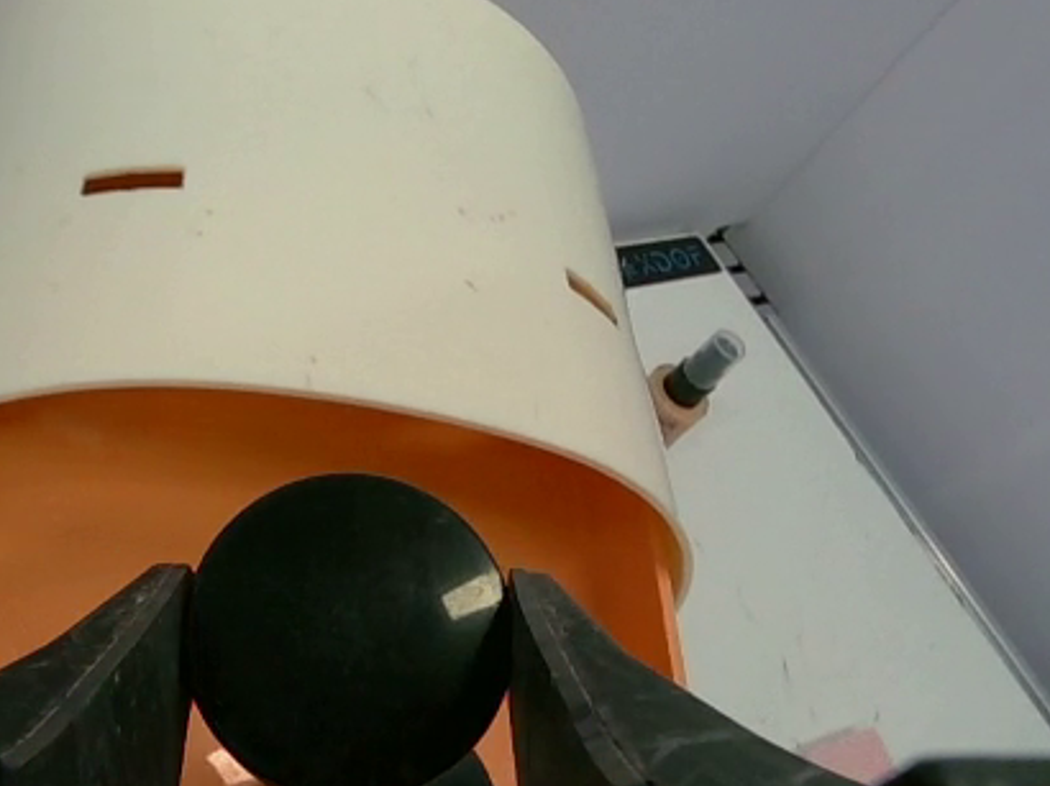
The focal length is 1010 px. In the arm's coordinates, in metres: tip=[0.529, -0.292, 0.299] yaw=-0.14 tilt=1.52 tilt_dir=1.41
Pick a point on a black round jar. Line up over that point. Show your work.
Black round jar: at (349, 638)
Spot straight below the gripper: (351, 593)
Offset right in the picture ≈ -0.003 m
Offset up in the picture ≈ -0.014 m
Picture right, in the arm's axes = (cos(yaw), sin(yaw)) = (cos(-0.14), sin(-0.14)) = (0.990, -0.140)
Picture up, in the arm's axes = (-sin(yaw), cos(yaw)) = (0.140, 0.990)
Move = offset right * picture right + offset up * picture up = -0.003 * (0.990, -0.140) + (-0.014) * (0.140, 0.990) = (-0.005, -0.013) m
Target = tip + move = (0.529, -0.292) + (-0.005, -0.013) = (0.524, -0.305) m
Length of the move = sqrt((-0.005)^2 + (-0.013)^2) = 0.014 m
Lined up already (within 0.02 m)? 0.014 < 0.02, so yes
